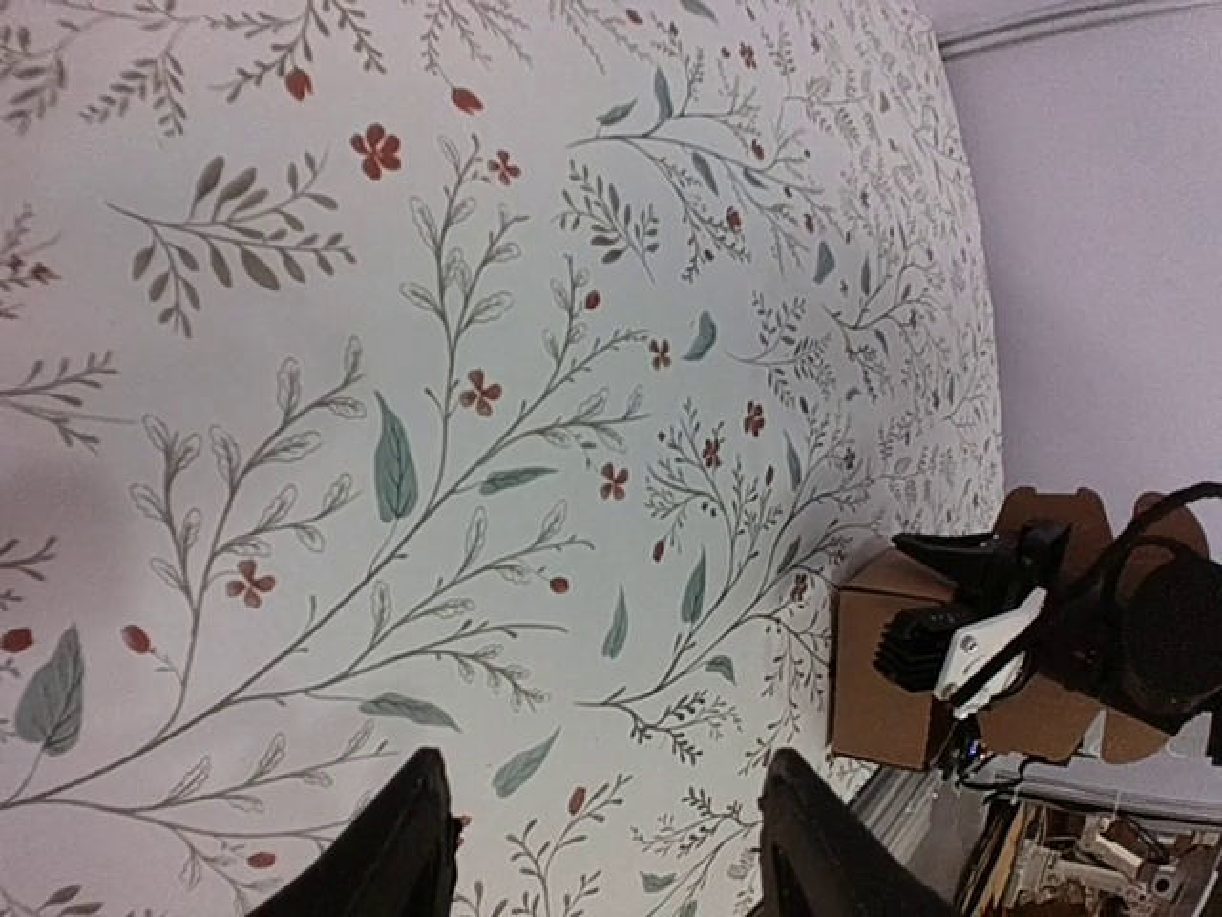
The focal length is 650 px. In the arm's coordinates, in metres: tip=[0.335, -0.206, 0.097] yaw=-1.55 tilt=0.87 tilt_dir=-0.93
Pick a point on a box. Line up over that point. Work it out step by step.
Box: pixel (884, 725)
Spot straight below the gripper: (357, 647)
Error right in the image ≈ 0.286 m
Error up in the image ≈ -0.102 m
Image right, in the arm's axes = (cos(yaw), sin(yaw)) = (cos(-1.55), sin(-1.55)) = (0.021, -1.000)
Image up, in the arm's axes = (-sin(yaw), cos(yaw)) = (1.000, 0.021)
Move = error right * image right + error up * image up = 0.286 * (0.021, -1.000) + (-0.102) * (1.000, 0.021) = (-0.096, -0.288) m
Goal = tip + move = (0.335, -0.206) + (-0.096, -0.288) = (0.239, -0.494) m
Length of the move = sqrt((-0.096)^2 + (-0.288)^2) = 0.304 m
Lined up already (within 0.02 m)? 0.304 >= 0.02, so no
